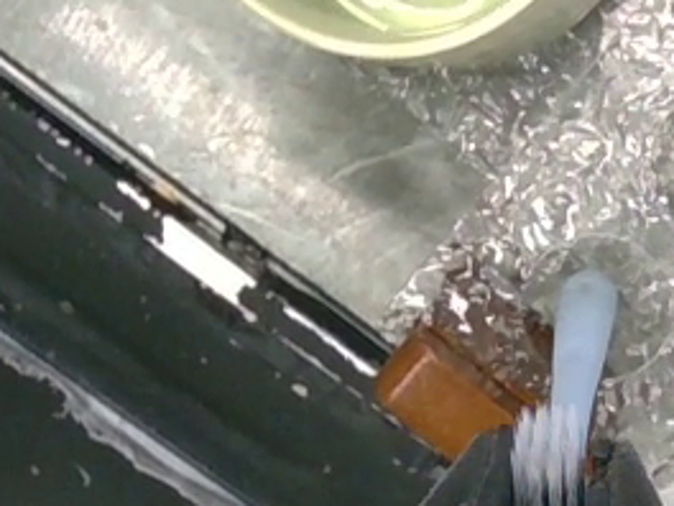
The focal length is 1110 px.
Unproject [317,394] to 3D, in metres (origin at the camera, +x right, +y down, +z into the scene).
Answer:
(-0.005, 0.043, 0.346)

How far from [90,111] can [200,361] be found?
79 millimetres

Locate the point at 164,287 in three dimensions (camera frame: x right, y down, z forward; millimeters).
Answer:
(-49, 11, 352)

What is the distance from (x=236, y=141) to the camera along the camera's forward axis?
1.100 ft

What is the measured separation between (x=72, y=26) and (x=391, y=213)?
0.103 m

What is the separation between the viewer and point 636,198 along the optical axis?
0.799 ft

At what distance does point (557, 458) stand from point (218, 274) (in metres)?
0.226

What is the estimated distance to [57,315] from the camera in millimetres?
361

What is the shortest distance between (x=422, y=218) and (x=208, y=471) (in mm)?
106

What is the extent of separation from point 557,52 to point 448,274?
8.1 cm

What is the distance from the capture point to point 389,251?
33.1 centimetres

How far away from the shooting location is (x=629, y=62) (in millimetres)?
242

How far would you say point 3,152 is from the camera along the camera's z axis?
1.160 ft

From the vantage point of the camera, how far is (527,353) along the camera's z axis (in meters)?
0.258

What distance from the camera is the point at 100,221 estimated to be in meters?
0.352

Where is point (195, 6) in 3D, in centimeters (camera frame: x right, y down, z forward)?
(-3.7, -6.8, 33.0)

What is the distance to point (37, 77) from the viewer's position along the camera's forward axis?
34.7 cm
